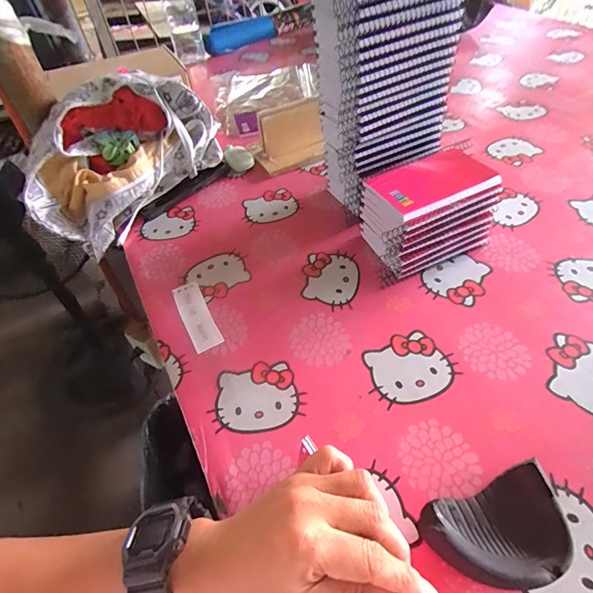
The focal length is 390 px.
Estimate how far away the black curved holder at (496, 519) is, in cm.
27.8
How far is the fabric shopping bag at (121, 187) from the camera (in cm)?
57.3
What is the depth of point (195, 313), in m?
0.455
